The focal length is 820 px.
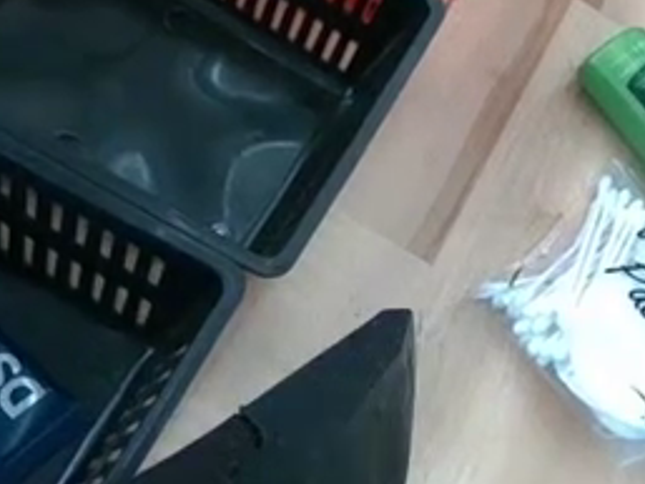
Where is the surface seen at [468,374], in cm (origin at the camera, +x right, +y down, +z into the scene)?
(4.9, 4.4, 26.9)

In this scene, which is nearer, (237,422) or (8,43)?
(237,422)

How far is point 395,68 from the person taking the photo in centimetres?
24.7

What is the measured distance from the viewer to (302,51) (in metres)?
0.30

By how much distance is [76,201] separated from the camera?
0.693 feet

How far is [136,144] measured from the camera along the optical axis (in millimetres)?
274

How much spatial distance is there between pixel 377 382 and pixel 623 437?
19.0cm

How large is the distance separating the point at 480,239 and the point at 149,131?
0.385 feet

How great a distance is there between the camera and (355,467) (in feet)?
0.26

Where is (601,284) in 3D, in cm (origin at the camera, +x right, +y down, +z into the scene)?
(9.4, 1.5, 26.5)

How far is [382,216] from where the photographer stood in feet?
0.93

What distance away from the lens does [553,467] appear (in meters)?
0.26

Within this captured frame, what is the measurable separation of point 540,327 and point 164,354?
0.389ft

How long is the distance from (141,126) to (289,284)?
0.07m

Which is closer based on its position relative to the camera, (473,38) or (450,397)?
(450,397)

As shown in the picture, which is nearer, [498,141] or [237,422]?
[237,422]

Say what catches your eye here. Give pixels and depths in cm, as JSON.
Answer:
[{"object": "empty black basket", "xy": [134, 48], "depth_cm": 28.8}]

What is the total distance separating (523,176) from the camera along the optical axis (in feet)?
1.00
